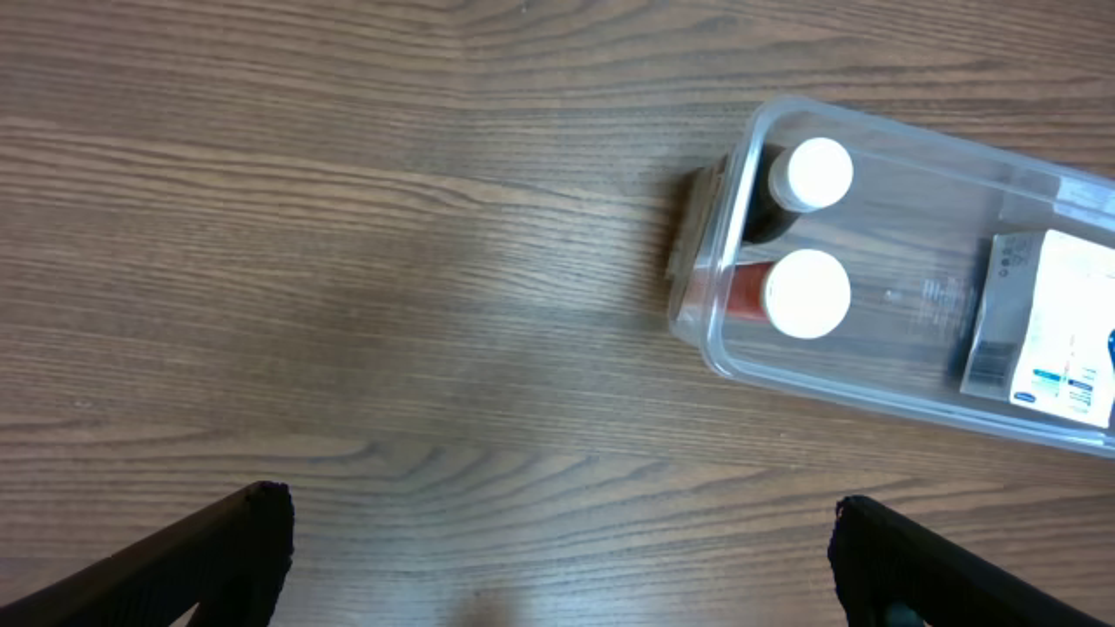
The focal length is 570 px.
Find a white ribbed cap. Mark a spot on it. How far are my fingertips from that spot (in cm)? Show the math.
Where the fingertips would meet: pixel (554, 515), depth: about 9.5 cm
White ribbed cap: pixel (810, 171), depth: about 23.8 cm
Forward = object depth - fingertip depth = 23.8 - 9.5 = 14.3 cm
Right of the fingertips: about 10.7 cm
Down from the fingertips: about -9.4 cm
Total distance = sqrt(forward^2 + right^2 + down^2) = sqrt(14.3^2 + 10.7^2 + (-9.4)^2) = 20.2 cm
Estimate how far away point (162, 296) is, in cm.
31.8
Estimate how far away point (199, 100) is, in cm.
31.5
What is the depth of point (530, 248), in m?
0.34
